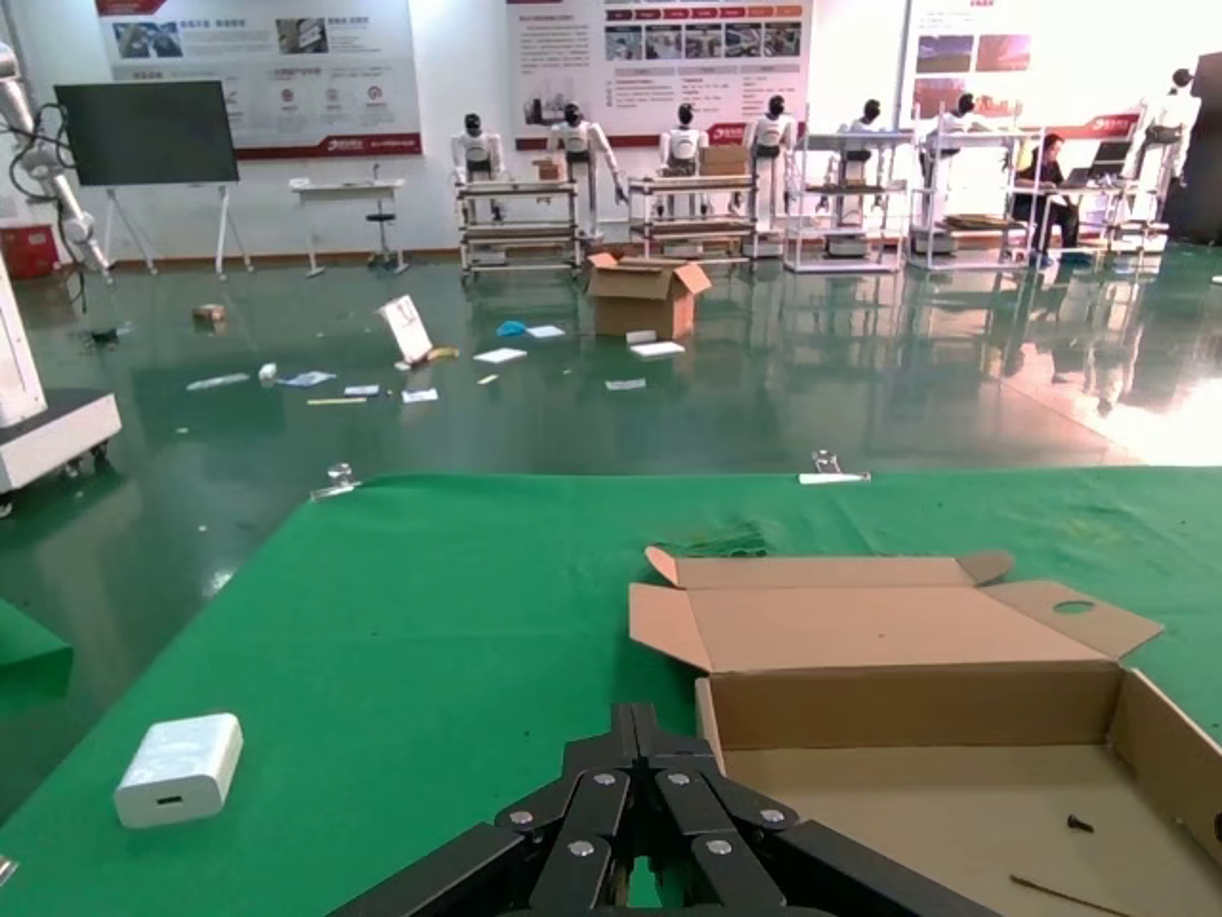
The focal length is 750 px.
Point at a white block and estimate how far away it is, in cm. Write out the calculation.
Location: (178, 767)
Edge pixels: (170, 720), (186, 820)
Size in the image = sqrt((186 - 170)**2 + (820 - 720)**2) = 101 px
Physical size ~ 6.2 cm
Depth = focal length * physical size / size in the image = 750 * 6.2 / 101 = 46.0 cm
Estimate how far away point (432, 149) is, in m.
5.466
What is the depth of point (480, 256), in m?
5.390
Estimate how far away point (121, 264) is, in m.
5.658
